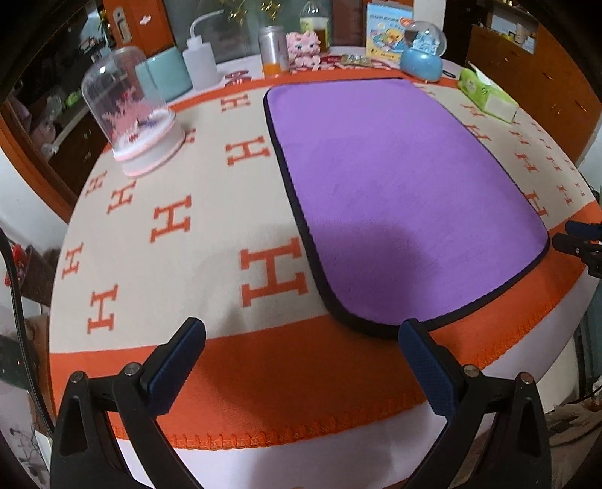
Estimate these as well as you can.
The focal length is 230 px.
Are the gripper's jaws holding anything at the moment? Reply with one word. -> No
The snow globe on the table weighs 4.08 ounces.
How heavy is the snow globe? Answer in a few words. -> 4.08 ounces
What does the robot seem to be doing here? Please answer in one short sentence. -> It seems to be getting ready to handle the purple mat on the table.
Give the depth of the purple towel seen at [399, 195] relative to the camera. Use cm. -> 18.4
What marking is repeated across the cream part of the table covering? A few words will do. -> Orange letter H shapes
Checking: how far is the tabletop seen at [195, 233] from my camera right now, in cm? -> 18.5
